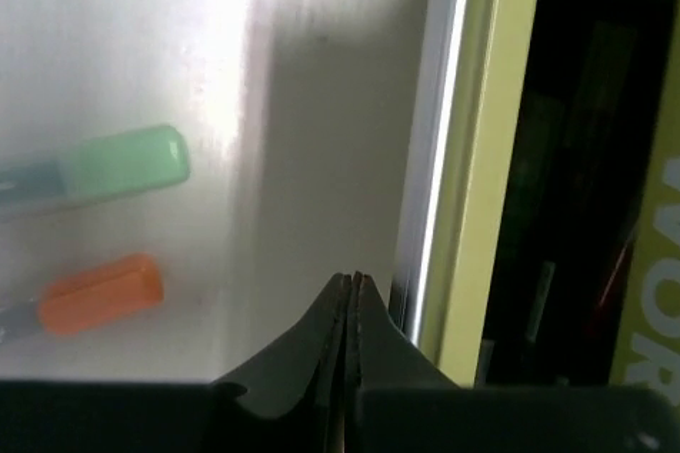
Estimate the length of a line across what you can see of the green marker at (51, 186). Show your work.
Real span ≈ 1.9 cm
Endpoints: (46, 158), (56, 208)
Apparent span = sqrt((56 - 46)^2 + (208 - 158)^2) = 51 px
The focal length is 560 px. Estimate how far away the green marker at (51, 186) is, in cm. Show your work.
Distance = focal length * real span / apparent span = 560 * 1.9 / 51 = 20.9 cm
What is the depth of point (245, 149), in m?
0.243
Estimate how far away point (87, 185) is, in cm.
21.1
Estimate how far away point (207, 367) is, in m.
0.258
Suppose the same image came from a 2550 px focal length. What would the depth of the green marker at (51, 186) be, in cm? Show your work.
Distance = focal length * real span / apparent span = 2550 * 1.9 / 51 = 95.0 cm
